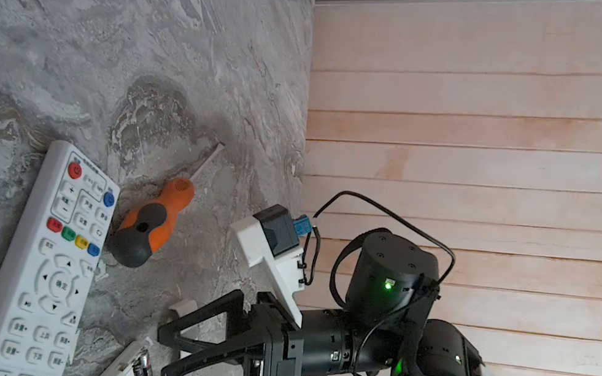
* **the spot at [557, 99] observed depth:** 764 mm.
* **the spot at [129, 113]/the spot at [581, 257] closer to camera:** The spot at [129, 113].
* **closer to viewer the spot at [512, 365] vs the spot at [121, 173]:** The spot at [121, 173].
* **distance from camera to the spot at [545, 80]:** 772 mm.
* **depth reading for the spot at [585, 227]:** 734 mm.
